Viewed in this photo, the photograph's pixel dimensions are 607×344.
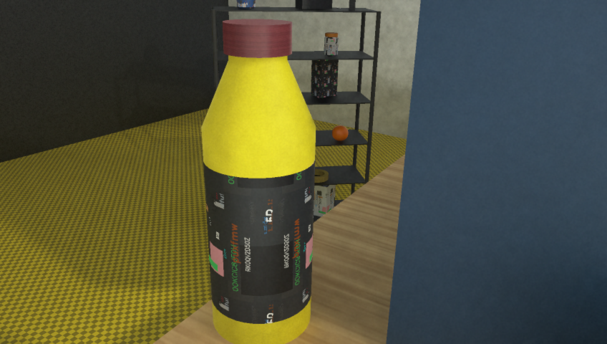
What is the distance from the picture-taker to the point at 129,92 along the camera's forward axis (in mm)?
3574

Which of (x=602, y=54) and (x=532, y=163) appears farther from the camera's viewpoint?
(x=532, y=163)

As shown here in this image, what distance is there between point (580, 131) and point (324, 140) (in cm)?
206.6

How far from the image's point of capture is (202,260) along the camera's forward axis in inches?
78.26

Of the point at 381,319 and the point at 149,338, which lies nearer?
the point at 381,319

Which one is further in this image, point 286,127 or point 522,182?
point 286,127

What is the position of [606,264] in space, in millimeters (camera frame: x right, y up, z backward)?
(113, -34, -182)

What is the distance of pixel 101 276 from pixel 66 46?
1.877 m

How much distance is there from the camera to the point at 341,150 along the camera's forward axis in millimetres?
3289

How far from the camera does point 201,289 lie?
5.913ft

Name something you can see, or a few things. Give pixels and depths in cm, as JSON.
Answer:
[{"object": "bottle", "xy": [259, 188], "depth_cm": 21.2}]

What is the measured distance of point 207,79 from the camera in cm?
416.2

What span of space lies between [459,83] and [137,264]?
1.947 metres

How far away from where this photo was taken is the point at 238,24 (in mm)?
199

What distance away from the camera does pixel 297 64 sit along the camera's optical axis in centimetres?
392.0

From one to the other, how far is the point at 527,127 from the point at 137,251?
204.9cm

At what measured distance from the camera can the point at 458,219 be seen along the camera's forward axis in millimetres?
203

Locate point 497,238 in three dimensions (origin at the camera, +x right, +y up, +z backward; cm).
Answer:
(7.9, -2.7, -19.8)
